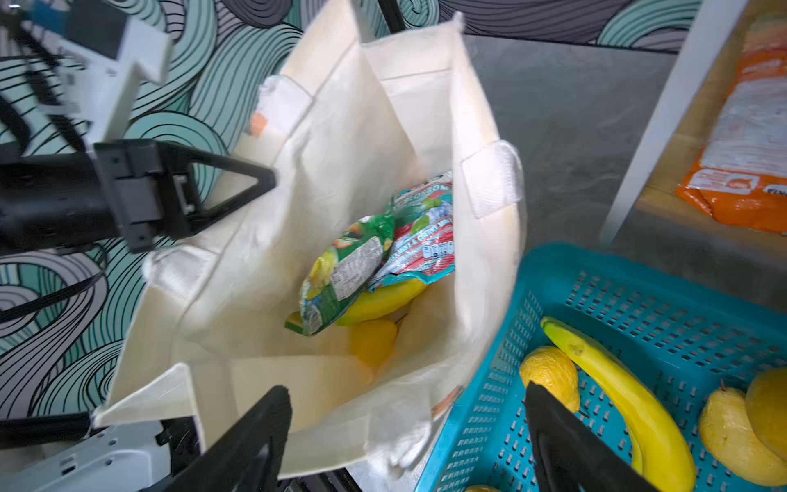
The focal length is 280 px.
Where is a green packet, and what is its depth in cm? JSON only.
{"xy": [351, 260], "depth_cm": 26.4}
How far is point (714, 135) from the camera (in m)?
0.185
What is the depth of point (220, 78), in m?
0.484
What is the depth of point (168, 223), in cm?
20.2
